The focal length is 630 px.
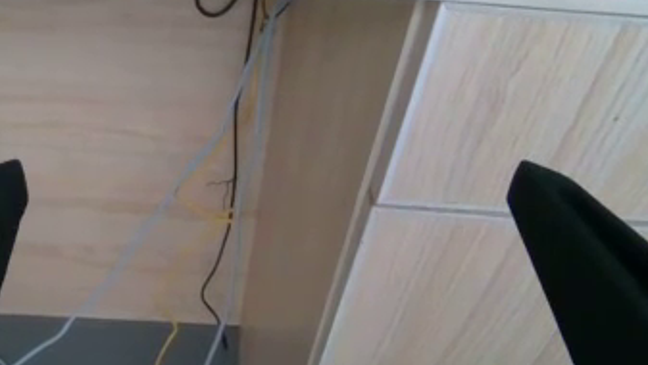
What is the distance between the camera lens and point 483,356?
483 millimetres

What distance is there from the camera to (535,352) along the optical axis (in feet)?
1.575

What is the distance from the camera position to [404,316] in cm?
45.2

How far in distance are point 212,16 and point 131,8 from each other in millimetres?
104

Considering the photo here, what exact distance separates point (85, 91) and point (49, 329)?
0.521m

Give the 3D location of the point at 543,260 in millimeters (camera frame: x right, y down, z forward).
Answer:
(41, 15, 130)

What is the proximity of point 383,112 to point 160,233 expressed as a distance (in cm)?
75.6

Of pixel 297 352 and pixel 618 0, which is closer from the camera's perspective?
pixel 618 0

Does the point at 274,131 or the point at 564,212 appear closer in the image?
the point at 564,212

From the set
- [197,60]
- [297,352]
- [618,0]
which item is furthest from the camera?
[197,60]

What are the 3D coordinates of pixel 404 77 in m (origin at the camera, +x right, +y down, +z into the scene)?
(0.040, -0.055, 0.347)

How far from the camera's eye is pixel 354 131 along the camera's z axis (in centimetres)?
42.2

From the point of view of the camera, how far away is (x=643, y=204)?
0.389 m

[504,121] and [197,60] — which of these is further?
[197,60]

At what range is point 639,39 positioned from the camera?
0.322 meters

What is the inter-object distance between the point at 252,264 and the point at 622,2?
75.2 cm

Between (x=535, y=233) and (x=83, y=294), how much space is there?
3.692ft

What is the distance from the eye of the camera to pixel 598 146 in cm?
36.2

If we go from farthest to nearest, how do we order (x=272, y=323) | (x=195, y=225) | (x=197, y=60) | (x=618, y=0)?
(x=195, y=225) → (x=197, y=60) → (x=272, y=323) → (x=618, y=0)

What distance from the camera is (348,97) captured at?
17.62 inches

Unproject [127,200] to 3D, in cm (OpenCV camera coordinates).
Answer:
(-31.8, 3.0, 98.9)

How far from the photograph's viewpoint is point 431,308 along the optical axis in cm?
44.5

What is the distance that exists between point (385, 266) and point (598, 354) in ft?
1.022
